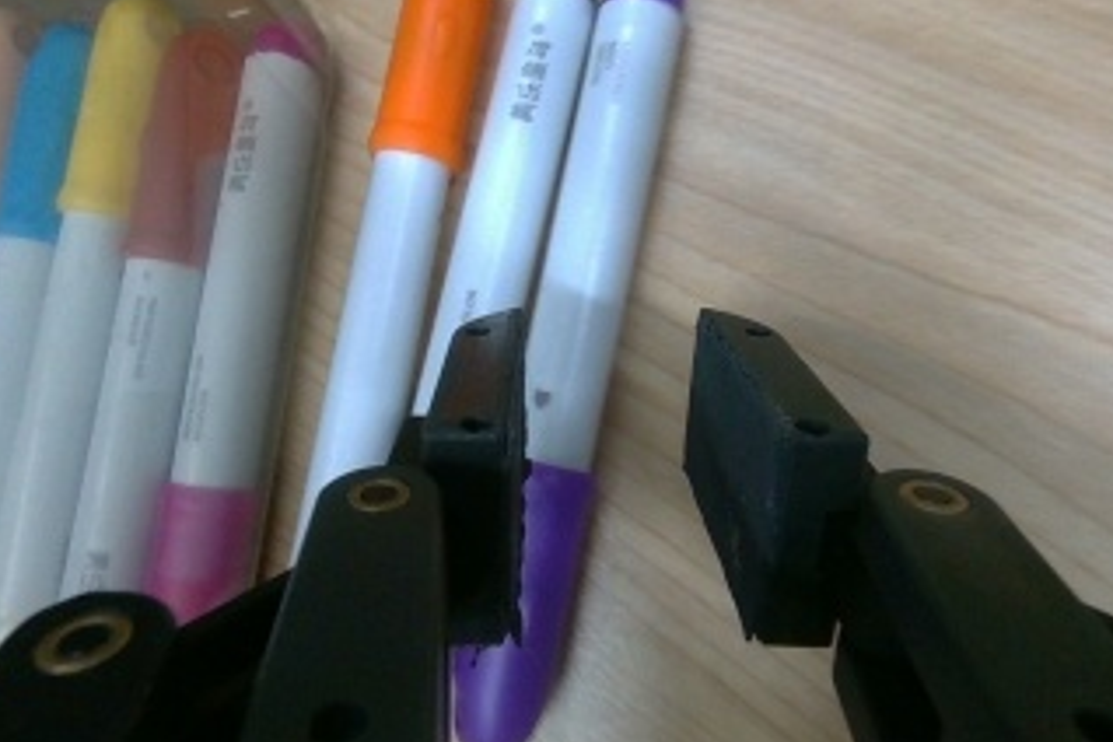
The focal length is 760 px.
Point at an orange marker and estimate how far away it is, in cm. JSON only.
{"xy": [418, 134], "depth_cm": 13.7}
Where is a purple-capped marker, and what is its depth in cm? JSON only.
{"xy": [505, 673], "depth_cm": 11.8}
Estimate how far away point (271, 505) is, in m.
0.149
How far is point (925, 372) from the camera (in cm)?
12.3
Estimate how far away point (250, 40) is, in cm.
14.6
